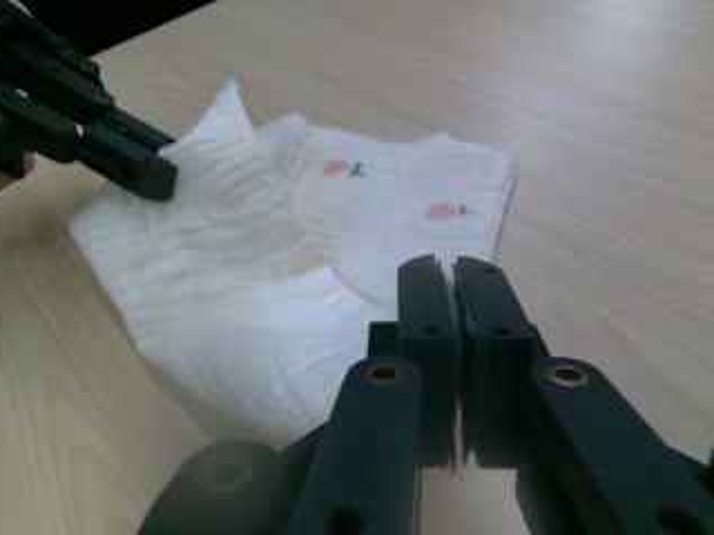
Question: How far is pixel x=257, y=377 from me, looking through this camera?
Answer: 18.8 centimeters.

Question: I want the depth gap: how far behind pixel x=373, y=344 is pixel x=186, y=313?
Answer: Roughly 14.0 centimeters farther from the camera.

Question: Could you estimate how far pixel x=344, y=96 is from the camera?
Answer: Maybe 35.8 centimeters.

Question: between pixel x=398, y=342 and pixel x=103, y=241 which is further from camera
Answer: Pixel x=103, y=241, I'd say.

